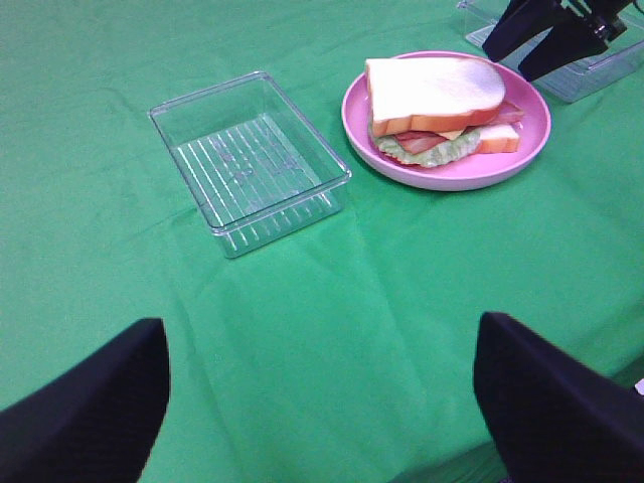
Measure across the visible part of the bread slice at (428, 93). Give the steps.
Real size ≈ 13.5 cm
Endpoints: (370, 97), (504, 88)
Size in pixels = sqrt((504 - 370)^2 + (97 - 88)^2) = 134 px
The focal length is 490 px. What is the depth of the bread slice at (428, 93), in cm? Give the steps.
Distance from the camera = focal length * real size / size in pixels = 490 * 13.5 / 134 = 49.4 cm
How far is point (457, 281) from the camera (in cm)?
41.6
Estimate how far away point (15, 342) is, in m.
0.40
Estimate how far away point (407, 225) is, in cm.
45.5
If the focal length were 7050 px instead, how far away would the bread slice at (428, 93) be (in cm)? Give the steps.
Distance from the camera = focal length * real size / size in pixels = 7050 * 13.5 / 134 = 710.3 cm
